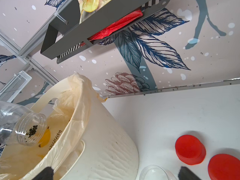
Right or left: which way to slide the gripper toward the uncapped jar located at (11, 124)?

left

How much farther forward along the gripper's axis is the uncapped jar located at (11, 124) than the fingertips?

around 12.4 cm

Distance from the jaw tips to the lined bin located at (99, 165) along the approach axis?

around 12.4 cm

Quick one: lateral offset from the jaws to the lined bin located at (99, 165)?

3.4 cm to the left

